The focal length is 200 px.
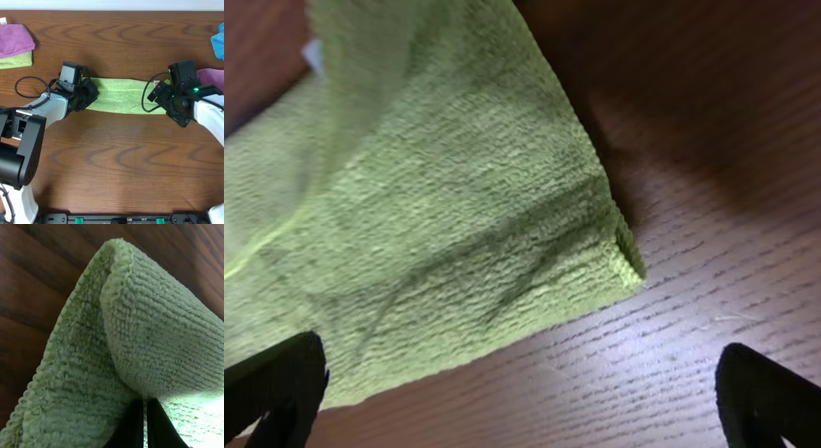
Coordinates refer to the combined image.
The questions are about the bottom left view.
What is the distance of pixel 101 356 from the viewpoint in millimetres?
75

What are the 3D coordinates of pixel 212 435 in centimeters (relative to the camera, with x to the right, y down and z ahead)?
(6.4, 6.3, 11.9)

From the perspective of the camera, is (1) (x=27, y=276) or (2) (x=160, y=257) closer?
(1) (x=27, y=276)

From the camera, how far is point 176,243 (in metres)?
0.089

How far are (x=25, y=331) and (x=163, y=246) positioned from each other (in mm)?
65

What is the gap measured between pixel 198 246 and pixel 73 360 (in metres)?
0.081

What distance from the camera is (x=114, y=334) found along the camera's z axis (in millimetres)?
72

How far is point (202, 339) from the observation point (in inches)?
3.59

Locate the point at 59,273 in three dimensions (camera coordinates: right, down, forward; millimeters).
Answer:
(-17, -21, 69)

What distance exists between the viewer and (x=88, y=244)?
71 mm

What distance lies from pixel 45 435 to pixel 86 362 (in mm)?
27

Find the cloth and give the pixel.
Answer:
[158,342]

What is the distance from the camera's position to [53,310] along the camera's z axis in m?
0.071

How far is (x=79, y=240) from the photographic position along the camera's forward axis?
0.228ft

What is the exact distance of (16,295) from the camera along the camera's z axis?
0.065m

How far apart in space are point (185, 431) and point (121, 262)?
9.3cm
